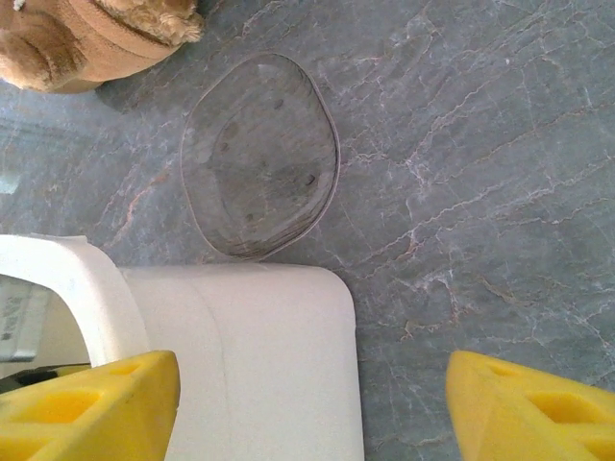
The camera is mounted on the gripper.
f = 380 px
Is the gripper located left or right of the brown stuffed toy in the camera view?
right

Horizontal direction for moving the brown stuffed toy to the thin round rippled plastic plate @ column 261, row 144? (left/right)
right

For the gripper to avoid the brown stuffed toy, is the correct image-space direction down or up?
down

Which is it in the photo: is the brown stuffed toy up or down from the thin round rippled plastic plate @ column 261, row 144?
up

